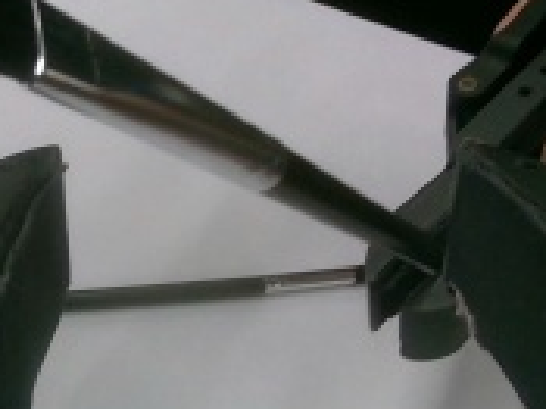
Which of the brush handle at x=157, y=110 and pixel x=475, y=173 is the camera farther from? Pixel x=475, y=173, I'd say.
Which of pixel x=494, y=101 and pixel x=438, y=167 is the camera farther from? Pixel x=438, y=167, I'd say.
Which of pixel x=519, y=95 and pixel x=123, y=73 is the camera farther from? Pixel x=519, y=95, I'd say.
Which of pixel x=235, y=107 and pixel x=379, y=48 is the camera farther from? Pixel x=379, y=48, I'd say.
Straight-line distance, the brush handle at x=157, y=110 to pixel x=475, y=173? Looks like 4.9 cm.
